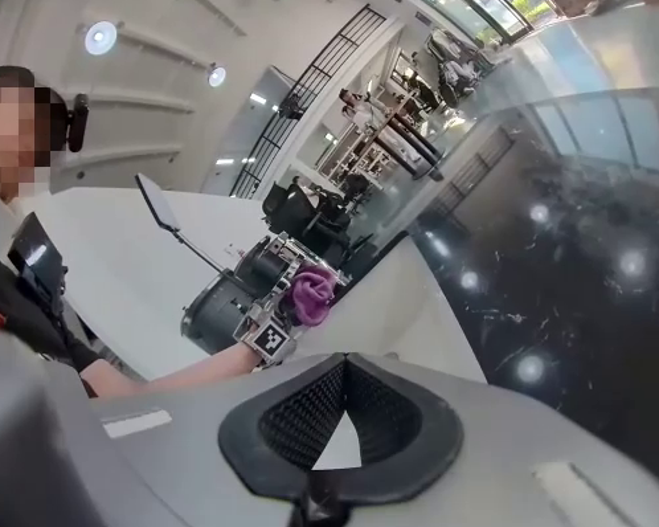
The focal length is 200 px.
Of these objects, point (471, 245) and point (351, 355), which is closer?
point (351, 355)

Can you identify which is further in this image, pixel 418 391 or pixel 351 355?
pixel 351 355

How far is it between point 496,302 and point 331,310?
1.145ft

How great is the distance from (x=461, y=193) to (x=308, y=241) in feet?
5.235

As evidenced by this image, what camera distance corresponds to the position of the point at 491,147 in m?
0.210

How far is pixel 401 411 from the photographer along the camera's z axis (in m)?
0.063

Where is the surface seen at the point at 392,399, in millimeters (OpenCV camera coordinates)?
(24, 54, 68)

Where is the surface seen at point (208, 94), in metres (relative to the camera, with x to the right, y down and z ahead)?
(-3.102, -4.130, 3.666)

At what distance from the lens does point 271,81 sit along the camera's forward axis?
3.998 m

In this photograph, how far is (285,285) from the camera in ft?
1.160

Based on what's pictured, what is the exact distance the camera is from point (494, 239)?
0.139m

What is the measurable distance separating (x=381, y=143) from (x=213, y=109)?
4790 millimetres

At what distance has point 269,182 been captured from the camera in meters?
5.350

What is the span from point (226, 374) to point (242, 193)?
6.459m

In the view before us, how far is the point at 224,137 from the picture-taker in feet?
15.487

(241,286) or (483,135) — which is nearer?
(483,135)

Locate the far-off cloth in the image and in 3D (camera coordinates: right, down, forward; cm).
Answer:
(310, 294), at (-3.6, 5.8, 37.1)

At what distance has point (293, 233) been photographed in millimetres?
1809
